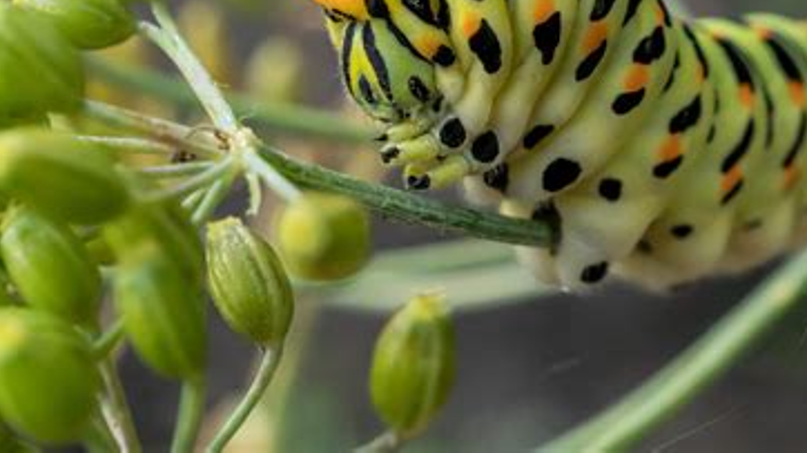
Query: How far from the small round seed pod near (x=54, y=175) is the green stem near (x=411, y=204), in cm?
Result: 1.5 cm
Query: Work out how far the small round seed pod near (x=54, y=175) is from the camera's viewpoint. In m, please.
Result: 0.100 m
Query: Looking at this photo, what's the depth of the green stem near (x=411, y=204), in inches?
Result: 4.2 in
